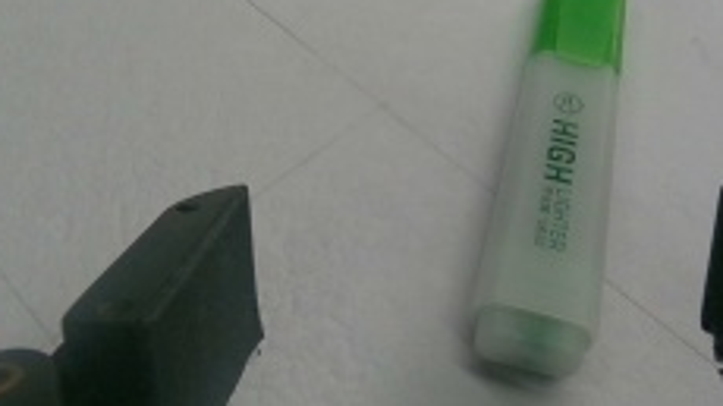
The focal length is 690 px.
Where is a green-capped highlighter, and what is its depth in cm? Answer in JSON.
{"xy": [545, 253], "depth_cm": 14.0}
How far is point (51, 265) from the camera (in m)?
0.15
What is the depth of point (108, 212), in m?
0.15
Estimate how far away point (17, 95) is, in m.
0.17
